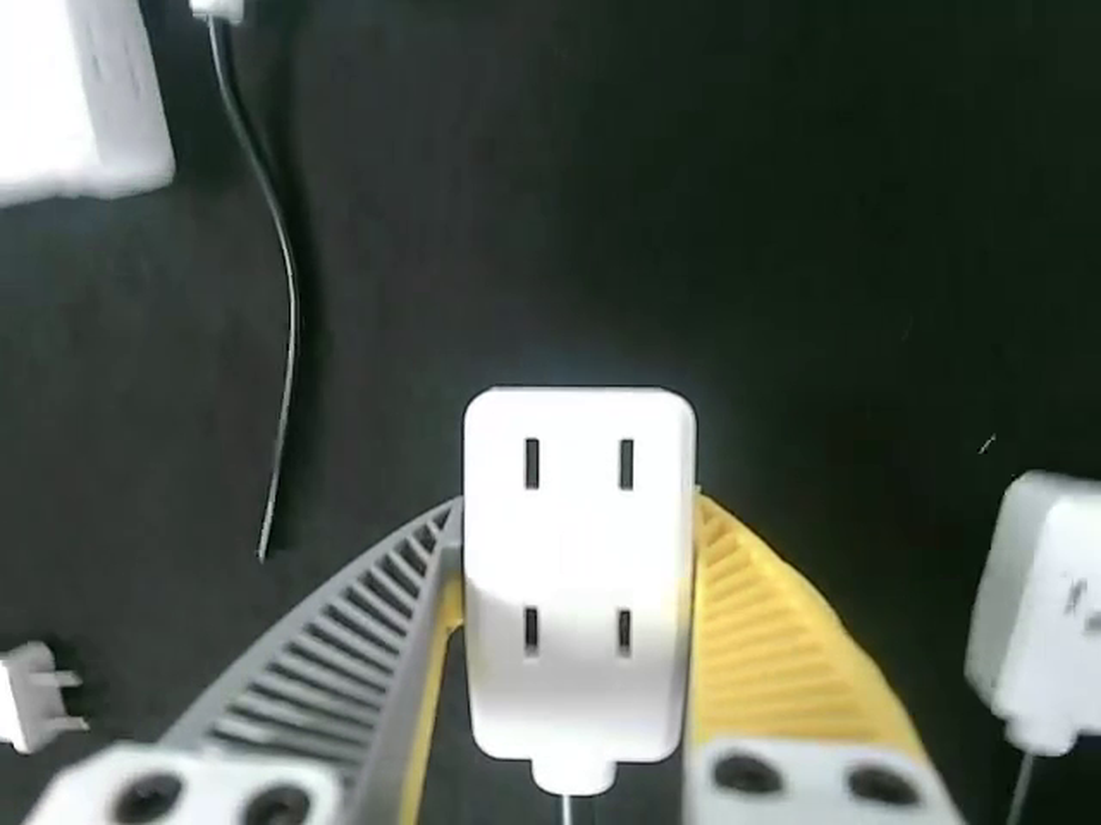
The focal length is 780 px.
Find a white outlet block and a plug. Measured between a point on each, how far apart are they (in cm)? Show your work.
White outlet block: at (578, 583), depth ≈ 11.1 cm
Plug: at (35, 695), depth ≈ 19.5 cm
Offset across the image ≈ 13.9 cm
Depth offset = 19.5 - 11.1 = 8.4 cm
Straight-line distance = √(offset across the image² + depth offset²) = √(13.9² + 8.4²) = 16.2 cm
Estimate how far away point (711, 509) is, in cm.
12.6
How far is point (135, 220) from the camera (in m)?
0.184
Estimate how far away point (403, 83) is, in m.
0.174
